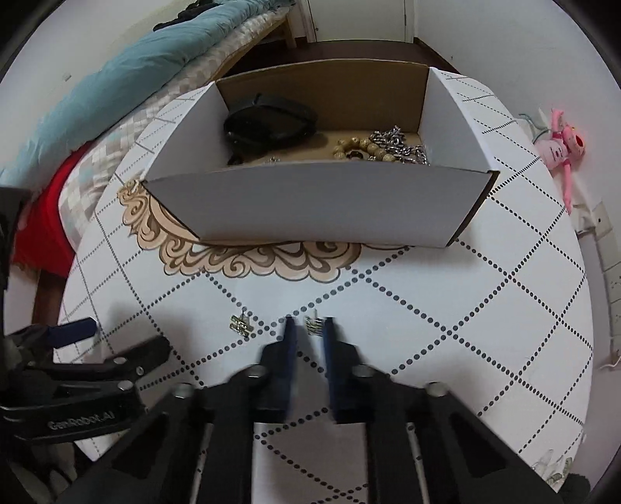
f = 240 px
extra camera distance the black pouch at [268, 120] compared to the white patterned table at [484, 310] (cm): 4.7
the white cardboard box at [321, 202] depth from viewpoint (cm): 11.2
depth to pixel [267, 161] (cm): 18.8
